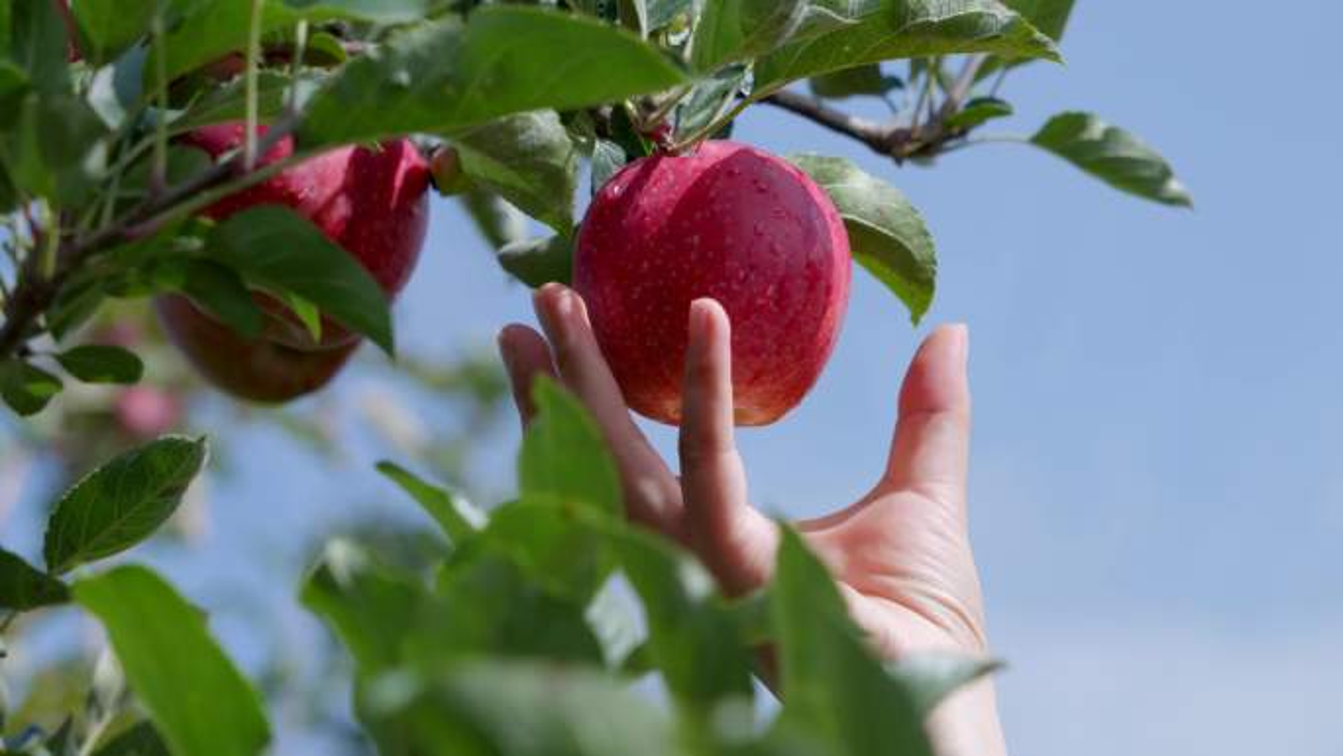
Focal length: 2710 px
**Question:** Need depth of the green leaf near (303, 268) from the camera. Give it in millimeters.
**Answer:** 652 millimeters

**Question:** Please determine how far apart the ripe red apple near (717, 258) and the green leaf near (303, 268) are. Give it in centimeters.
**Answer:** 18.9 centimeters

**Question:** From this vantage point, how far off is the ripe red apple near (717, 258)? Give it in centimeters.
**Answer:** 81.0 centimeters

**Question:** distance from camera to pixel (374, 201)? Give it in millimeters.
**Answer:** 863 millimeters

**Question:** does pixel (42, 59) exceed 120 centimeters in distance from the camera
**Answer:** no

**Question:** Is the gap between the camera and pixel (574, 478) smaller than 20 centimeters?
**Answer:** no

